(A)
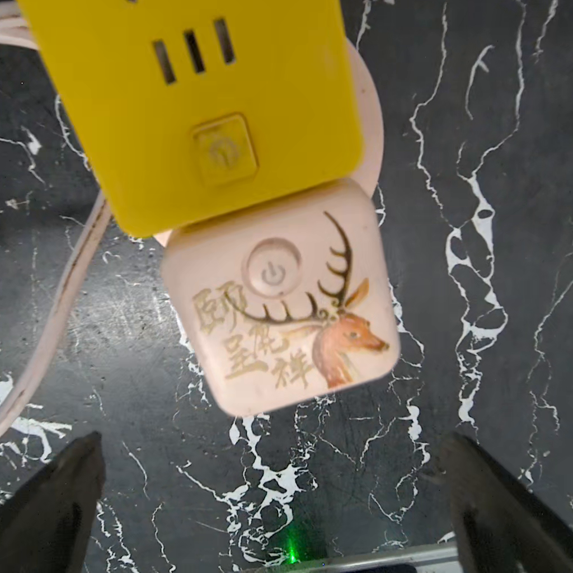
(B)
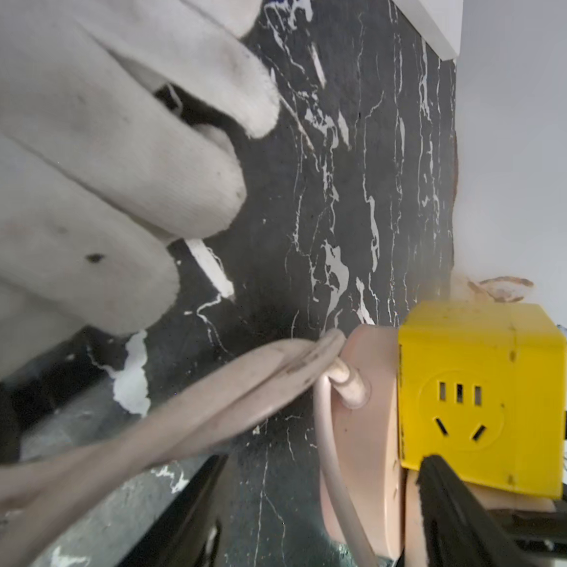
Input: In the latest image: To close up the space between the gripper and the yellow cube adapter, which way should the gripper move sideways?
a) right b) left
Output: a) right
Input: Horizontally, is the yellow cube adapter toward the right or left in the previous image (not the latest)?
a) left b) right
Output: a) left
